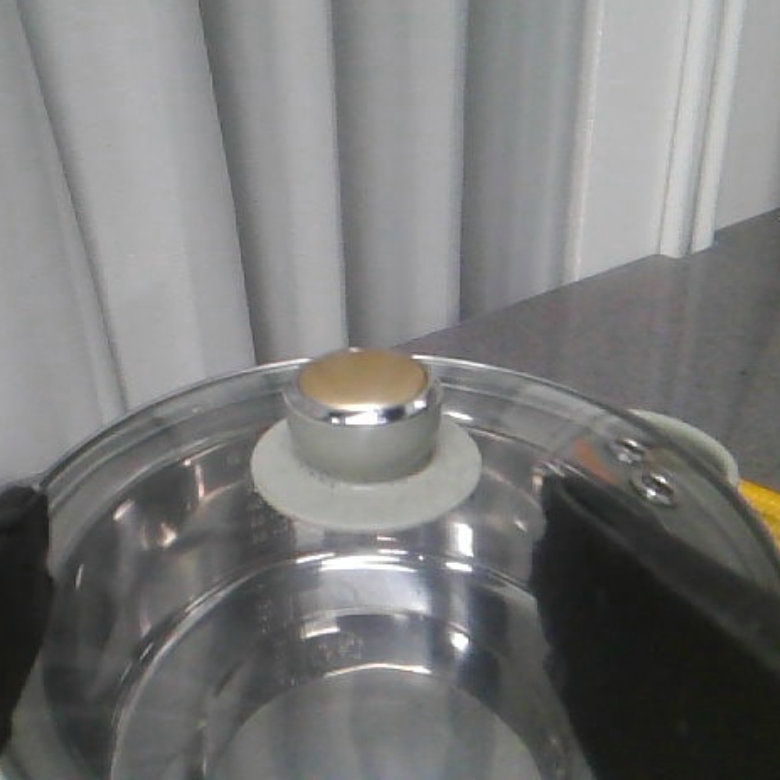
The along-axis distance from the fingertips to the round knob works out to 10cm.
With the gripper as reference, the round knob sits to the right.
